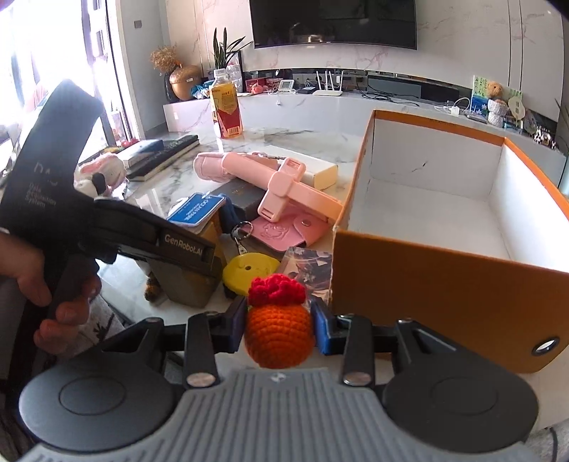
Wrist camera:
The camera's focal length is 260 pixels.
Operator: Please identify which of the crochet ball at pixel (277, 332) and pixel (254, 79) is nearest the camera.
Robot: The crochet ball at pixel (277, 332)
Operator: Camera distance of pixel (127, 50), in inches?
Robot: 67.7 inches
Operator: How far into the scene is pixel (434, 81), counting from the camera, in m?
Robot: 1.342 metres
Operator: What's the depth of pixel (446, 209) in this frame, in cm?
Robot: 31.9 centimetres
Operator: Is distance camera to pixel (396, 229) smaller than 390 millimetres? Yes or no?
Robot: Yes
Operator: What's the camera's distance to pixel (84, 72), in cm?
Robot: 158.5 centimetres
